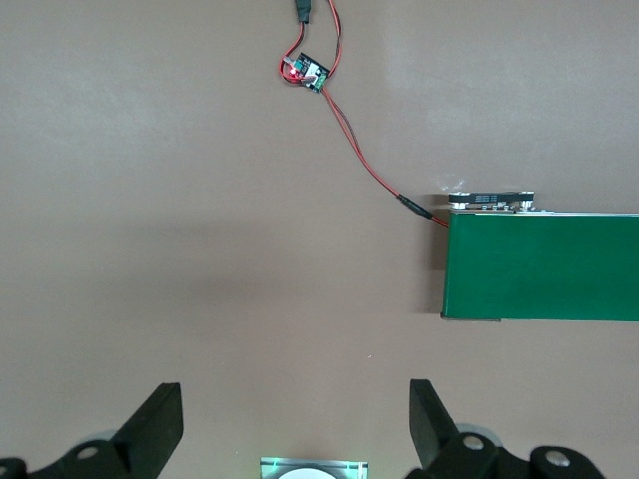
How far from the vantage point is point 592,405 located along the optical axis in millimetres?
638

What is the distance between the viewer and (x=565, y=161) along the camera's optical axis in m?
0.553

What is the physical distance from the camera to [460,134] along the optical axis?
553mm

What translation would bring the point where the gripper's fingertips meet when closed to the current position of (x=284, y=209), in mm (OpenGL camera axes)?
(-48, 115, -426)

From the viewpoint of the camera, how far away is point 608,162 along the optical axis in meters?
0.550

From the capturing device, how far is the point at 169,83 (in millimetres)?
556

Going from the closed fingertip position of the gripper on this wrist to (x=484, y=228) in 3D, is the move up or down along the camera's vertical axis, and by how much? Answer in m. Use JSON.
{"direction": "up", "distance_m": 0.083}

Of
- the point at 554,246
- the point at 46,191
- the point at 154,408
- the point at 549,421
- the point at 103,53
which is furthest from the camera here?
the point at 549,421

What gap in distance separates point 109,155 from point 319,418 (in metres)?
0.550

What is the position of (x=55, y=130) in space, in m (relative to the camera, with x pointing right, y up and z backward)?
(-0.404, 0.172, -0.579)

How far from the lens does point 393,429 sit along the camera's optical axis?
2.192ft

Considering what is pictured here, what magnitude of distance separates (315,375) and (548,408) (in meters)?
0.396

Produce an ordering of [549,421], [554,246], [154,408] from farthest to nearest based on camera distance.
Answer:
[549,421] → [554,246] → [154,408]

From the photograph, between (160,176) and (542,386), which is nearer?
(160,176)

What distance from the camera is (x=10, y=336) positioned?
0.663 m

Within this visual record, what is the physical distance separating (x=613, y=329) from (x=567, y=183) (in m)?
0.252

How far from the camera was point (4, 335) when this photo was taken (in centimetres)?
66.3

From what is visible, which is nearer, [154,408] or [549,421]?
[154,408]

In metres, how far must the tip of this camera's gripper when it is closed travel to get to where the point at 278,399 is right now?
0.546

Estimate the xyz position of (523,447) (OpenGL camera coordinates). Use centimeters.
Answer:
(34.8, -35.3, -66.3)

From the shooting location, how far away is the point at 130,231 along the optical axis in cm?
61.0

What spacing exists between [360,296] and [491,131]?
1.023 ft

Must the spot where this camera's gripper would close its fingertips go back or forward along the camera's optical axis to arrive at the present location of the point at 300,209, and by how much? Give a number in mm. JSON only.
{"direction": "forward", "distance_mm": 425}

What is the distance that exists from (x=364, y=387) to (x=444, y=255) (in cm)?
26.0

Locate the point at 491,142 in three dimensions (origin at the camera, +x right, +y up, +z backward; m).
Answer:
(0.243, 0.146, -0.553)

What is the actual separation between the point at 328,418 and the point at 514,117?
563 mm
